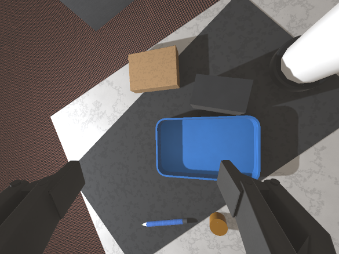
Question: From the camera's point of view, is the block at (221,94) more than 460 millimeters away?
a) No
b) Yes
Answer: a

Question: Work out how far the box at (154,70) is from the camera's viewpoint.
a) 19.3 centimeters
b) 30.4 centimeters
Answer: b

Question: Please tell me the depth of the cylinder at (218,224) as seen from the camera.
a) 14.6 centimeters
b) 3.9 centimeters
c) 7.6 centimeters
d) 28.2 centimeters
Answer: d

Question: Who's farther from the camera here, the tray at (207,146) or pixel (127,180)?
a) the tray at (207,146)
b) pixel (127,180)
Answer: b

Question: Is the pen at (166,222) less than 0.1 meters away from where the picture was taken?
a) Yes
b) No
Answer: b

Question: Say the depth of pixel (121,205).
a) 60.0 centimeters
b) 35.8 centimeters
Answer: b

